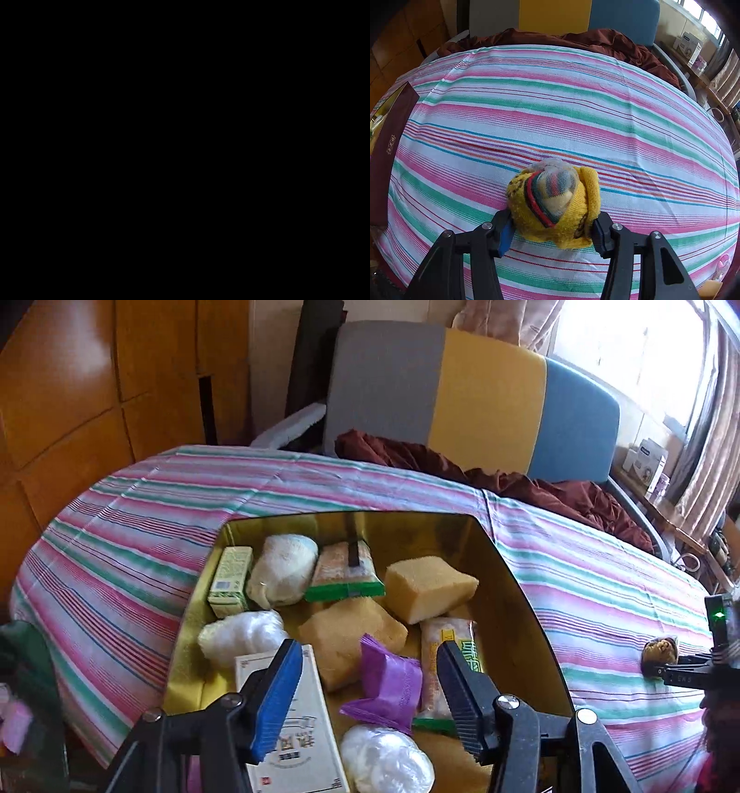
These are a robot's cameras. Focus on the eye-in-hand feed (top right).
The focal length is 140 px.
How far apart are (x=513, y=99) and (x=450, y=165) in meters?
0.112

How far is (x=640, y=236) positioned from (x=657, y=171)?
10.8cm

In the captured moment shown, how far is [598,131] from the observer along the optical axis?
0.153m

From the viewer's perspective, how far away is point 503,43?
252 millimetres

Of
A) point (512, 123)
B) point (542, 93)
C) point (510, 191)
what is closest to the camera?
point (510, 191)

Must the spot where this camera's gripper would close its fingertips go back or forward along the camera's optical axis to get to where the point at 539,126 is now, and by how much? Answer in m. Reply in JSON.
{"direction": "forward", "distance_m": 0.022}

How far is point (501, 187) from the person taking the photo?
0.405ft

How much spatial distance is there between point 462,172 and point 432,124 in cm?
10.9

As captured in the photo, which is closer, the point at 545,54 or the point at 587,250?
the point at 587,250

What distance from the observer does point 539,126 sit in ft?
0.497

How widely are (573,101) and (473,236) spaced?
0.173 meters

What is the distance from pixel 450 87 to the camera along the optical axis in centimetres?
18.5

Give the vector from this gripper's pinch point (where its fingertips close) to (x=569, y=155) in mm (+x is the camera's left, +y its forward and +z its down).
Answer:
(-16, 10, -42)

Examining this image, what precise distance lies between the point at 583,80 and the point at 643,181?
16.4 cm

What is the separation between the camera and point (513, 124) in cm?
15.1

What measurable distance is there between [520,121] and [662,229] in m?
0.205

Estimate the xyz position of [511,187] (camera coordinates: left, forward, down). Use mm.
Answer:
(26, 90, 17)

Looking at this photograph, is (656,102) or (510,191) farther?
(656,102)

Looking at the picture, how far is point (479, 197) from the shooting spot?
0.388 feet

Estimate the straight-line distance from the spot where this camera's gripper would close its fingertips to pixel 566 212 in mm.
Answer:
52

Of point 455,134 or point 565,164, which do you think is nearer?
point 565,164

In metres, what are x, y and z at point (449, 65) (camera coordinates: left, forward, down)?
(0.253, 0.223, -0.237)

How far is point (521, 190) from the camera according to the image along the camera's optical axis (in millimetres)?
84

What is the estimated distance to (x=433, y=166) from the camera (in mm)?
126

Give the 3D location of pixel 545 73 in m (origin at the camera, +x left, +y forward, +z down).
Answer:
(0.009, 0.192, -0.137)

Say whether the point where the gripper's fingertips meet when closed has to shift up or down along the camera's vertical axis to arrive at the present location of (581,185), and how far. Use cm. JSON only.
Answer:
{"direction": "up", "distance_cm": 2.0}

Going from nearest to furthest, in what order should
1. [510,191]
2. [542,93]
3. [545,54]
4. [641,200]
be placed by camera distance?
[510,191] < [641,200] < [542,93] < [545,54]
